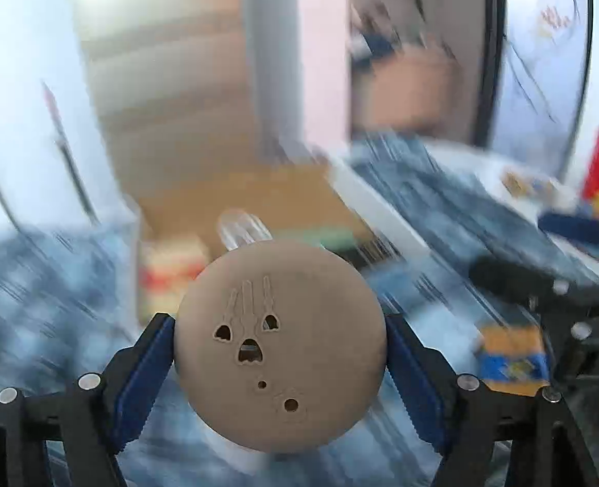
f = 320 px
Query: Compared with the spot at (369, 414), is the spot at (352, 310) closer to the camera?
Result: yes
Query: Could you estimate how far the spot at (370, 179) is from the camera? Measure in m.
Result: 0.391 m
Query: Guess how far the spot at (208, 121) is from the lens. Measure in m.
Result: 0.978 m
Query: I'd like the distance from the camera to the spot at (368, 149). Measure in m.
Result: 0.508 m
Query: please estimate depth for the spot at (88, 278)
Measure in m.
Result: 0.276 m
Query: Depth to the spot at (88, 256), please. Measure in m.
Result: 0.303 m
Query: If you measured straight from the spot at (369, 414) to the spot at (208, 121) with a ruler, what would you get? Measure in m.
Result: 1.011 m
